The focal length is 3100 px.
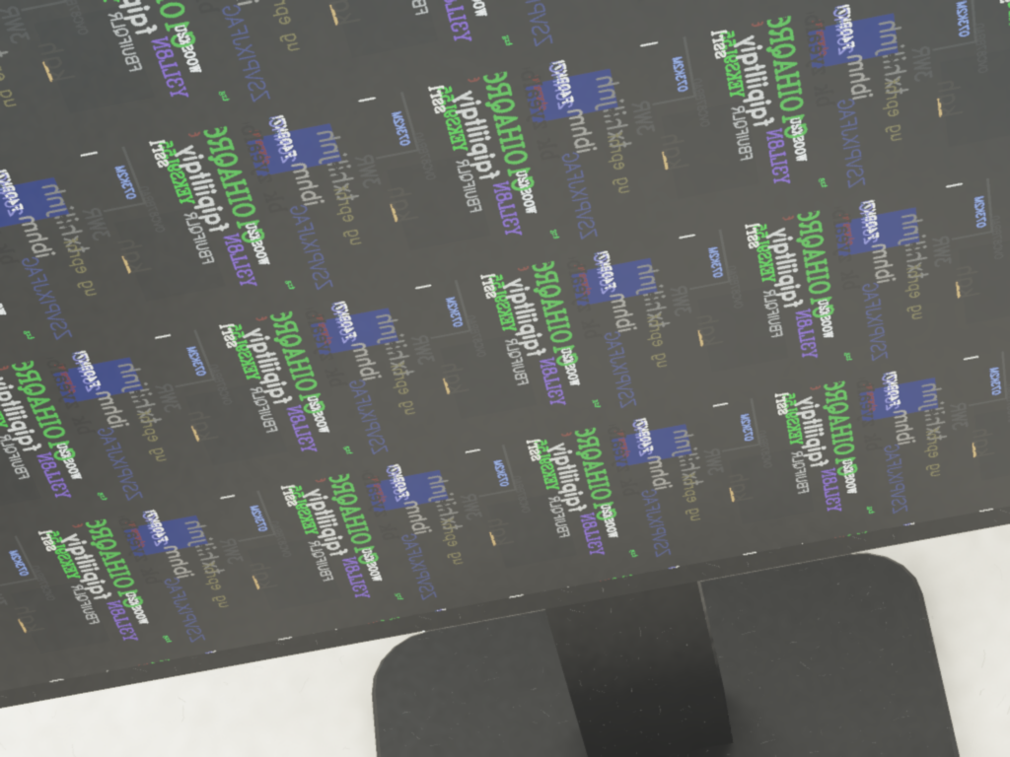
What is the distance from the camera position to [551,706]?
1201mm

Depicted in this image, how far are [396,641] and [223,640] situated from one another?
177mm

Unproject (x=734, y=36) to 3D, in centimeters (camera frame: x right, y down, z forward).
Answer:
(6.5, -9.8, 88.4)

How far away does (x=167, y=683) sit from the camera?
1253mm

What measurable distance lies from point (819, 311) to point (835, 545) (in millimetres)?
124

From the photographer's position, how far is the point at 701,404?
1007mm

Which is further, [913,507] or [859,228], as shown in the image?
[913,507]

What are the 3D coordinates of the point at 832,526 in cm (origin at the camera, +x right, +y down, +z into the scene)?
(11.3, 5.1, 106.3)

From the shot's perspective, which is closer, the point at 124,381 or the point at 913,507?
the point at 124,381

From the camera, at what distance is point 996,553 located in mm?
1222

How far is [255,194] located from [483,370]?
0.109m

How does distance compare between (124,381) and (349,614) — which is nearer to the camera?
(124,381)

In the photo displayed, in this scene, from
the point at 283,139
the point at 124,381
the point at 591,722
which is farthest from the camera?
the point at 591,722

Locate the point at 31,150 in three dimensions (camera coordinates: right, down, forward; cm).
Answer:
(-13.7, -6.6, 89.2)

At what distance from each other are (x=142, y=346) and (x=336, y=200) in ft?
0.282

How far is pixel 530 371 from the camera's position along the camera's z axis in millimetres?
986

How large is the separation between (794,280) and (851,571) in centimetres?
27.7

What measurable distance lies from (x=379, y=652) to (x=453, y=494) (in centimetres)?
22.9

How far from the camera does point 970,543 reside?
122.7 cm

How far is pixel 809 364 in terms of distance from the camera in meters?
0.996

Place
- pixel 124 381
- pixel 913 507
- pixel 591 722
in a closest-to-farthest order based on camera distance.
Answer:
pixel 124 381 → pixel 913 507 → pixel 591 722

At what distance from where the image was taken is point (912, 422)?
1.024m

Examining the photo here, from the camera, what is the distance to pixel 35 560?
103.6 cm
